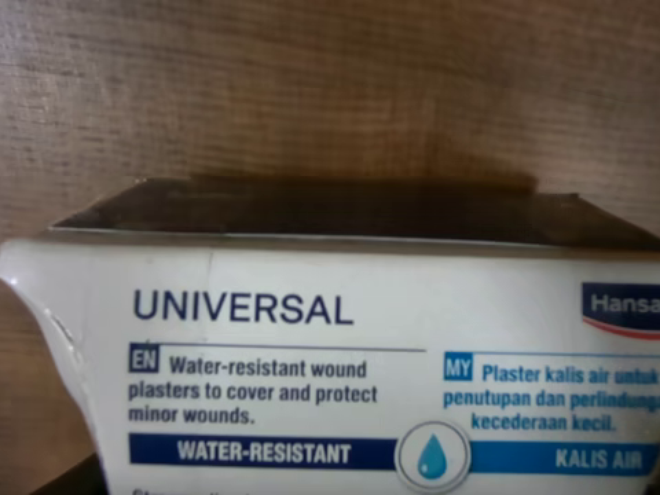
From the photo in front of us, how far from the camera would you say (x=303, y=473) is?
0.055 meters

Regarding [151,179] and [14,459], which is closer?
[151,179]

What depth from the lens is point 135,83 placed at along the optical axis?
0.271 ft

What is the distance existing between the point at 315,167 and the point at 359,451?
0.172 feet

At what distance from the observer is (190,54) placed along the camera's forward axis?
8.1 centimetres

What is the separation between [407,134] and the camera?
0.276 feet

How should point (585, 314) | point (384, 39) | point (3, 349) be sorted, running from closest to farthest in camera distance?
point (585, 314) < point (384, 39) < point (3, 349)

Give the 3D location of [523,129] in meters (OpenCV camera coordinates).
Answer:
(0.037, -0.023, 0.083)

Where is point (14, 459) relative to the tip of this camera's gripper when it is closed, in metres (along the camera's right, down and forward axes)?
(-0.083, 0.018, 0.019)

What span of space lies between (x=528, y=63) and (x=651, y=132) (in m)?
0.029

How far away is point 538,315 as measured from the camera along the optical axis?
51 mm

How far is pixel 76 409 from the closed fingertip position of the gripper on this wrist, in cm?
6.7

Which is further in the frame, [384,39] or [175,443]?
[384,39]

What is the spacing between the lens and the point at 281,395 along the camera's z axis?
0.054m

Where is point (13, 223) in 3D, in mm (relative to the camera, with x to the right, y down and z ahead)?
(-63, -5, 93)

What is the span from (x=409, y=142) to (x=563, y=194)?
0.033m

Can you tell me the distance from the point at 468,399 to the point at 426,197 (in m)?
0.045

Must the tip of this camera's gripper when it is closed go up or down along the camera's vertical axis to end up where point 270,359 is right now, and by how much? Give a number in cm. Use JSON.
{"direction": "up", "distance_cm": 2.1}

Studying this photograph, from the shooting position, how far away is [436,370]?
5.2cm

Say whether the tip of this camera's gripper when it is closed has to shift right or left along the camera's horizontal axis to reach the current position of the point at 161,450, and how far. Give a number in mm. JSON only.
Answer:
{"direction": "left", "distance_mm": 27}

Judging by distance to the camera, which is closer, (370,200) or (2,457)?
(370,200)

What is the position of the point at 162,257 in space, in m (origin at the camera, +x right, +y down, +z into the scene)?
(-0.019, 0.001, 0.052)

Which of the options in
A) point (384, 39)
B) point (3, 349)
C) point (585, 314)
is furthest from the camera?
point (3, 349)

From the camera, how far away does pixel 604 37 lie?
0.077 meters

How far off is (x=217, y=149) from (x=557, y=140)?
0.215ft

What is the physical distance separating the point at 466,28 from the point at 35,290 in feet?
0.252

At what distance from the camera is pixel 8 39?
0.081 meters
